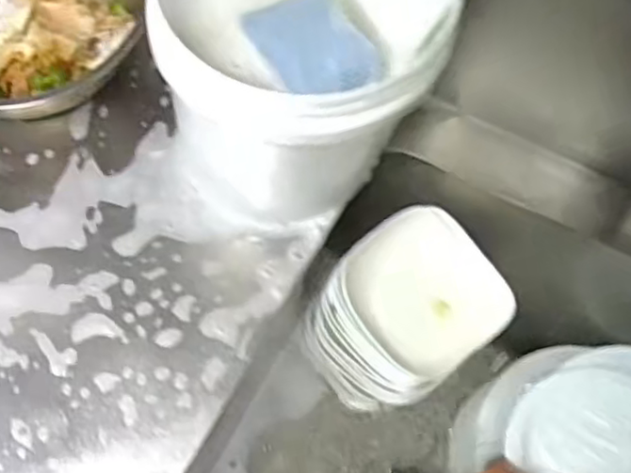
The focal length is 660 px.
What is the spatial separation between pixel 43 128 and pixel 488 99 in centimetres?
47.6

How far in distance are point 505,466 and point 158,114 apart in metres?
0.471

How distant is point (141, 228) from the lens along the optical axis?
61.1cm

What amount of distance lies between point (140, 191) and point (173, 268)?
86 millimetres

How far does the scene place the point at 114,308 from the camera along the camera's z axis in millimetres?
576

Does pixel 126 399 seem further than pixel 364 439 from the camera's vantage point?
No

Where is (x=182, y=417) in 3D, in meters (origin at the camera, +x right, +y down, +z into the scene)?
(-0.114, 0.156, 0.542)

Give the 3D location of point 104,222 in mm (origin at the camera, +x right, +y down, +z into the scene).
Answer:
(-202, -15, 609)

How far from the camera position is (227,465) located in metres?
0.780

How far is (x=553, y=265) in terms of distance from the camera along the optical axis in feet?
2.816

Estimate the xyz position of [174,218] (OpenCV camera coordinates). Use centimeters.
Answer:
(-13.4, -1.7, 61.6)

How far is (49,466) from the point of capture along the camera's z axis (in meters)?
0.513

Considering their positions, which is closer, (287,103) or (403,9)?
(287,103)

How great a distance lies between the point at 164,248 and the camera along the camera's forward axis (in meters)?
0.606

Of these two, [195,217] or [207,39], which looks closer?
[207,39]

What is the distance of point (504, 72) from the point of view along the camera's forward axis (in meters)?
0.771

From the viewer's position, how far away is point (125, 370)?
55.4cm

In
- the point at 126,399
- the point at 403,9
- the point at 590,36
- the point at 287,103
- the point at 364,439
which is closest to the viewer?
the point at 287,103

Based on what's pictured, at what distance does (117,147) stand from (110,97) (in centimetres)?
6.5

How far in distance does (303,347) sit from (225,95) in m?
0.447

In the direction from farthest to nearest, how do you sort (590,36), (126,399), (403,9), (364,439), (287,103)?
(364,439), (590,36), (403,9), (126,399), (287,103)

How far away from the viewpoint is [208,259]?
607 millimetres

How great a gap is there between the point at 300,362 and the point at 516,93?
0.383 metres
